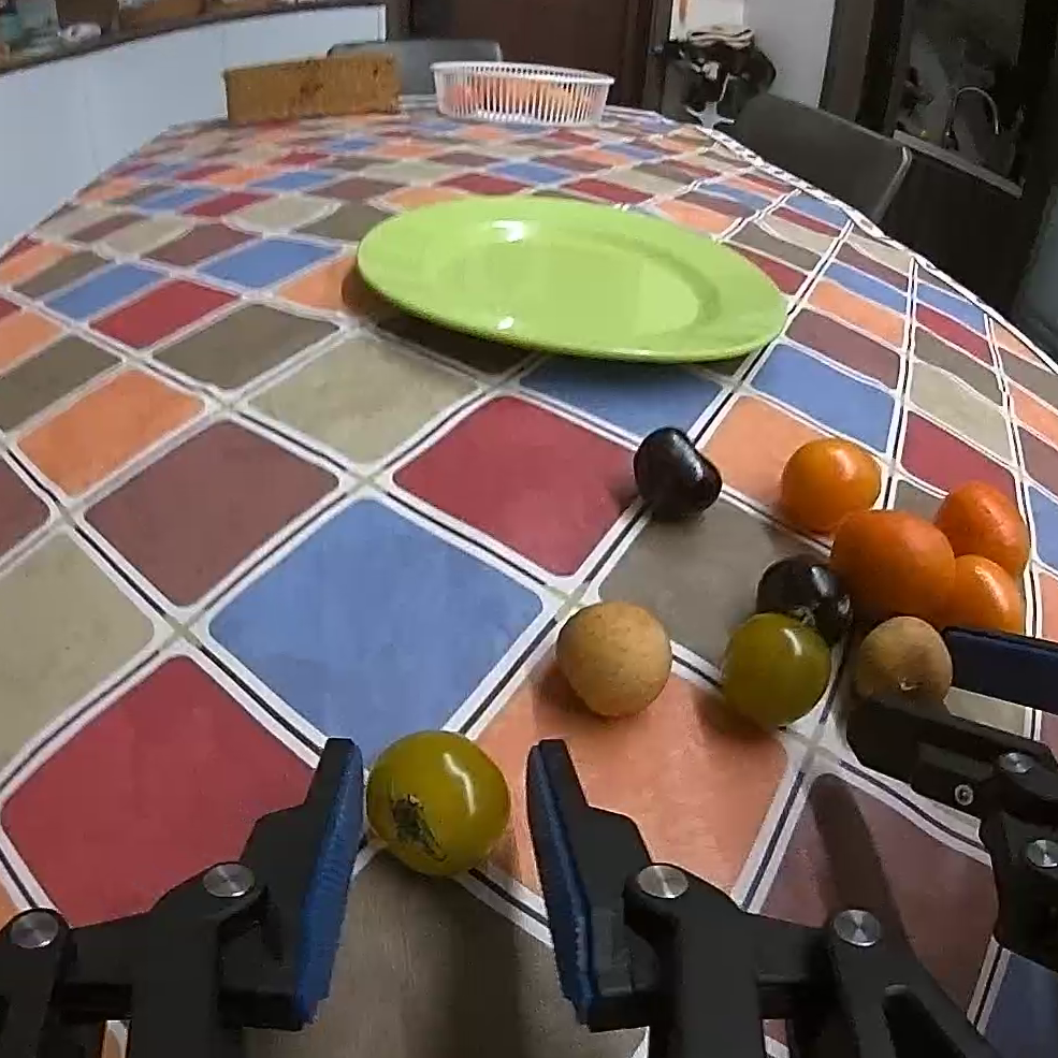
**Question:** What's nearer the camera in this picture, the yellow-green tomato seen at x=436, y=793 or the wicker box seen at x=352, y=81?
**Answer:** the yellow-green tomato

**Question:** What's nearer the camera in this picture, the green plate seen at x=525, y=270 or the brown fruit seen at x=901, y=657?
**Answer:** the brown fruit

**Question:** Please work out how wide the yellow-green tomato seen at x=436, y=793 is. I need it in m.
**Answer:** about 0.028 m

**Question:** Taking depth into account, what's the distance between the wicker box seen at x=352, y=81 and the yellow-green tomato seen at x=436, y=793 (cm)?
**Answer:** about 99.5 cm

